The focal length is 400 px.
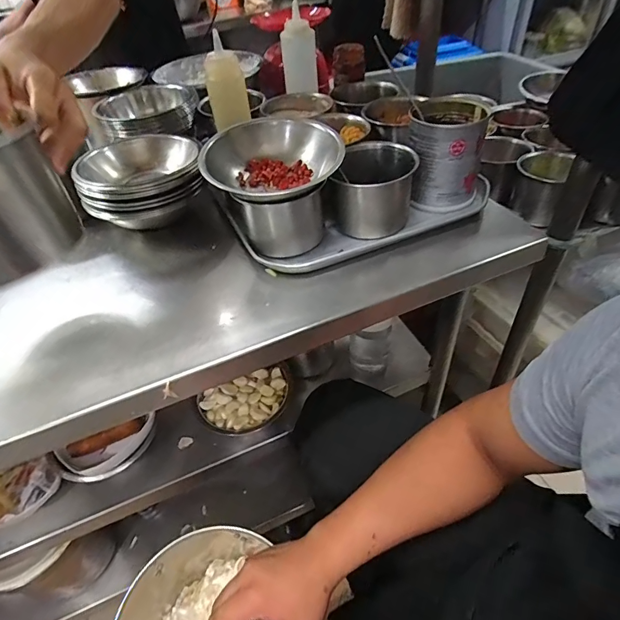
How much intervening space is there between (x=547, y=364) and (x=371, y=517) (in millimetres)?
264

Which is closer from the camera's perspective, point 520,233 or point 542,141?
point 520,233

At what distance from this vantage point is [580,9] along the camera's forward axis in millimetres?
1720

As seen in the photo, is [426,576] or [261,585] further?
[426,576]

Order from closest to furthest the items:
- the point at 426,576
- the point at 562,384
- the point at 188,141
1. the point at 562,384
2. the point at 426,576
3. the point at 188,141

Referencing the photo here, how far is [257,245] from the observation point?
51.8cm

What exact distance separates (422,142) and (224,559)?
701 millimetres

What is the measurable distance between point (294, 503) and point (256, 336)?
2.313ft

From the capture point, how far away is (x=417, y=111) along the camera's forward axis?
1.750 ft

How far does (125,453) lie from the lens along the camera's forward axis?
65.4cm

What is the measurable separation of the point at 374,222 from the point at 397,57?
61.52 inches

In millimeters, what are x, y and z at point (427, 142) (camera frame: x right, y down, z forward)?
(146, -208, 503)

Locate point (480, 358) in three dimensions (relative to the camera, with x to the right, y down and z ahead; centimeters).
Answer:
(44.5, 12.7, 105.4)

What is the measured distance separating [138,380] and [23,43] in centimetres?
36.9

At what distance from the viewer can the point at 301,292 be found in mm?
484

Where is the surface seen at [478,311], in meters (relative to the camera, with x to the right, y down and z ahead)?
(0.388, 0.003, 0.930)

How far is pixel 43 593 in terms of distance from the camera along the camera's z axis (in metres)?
0.83

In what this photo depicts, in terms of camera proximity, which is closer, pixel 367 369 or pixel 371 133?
pixel 371 133

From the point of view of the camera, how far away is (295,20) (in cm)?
65.2

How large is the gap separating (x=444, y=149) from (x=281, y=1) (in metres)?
1.92

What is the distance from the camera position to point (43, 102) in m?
0.39

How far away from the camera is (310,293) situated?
1.580ft

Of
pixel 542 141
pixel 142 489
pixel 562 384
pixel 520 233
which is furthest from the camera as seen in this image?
pixel 542 141
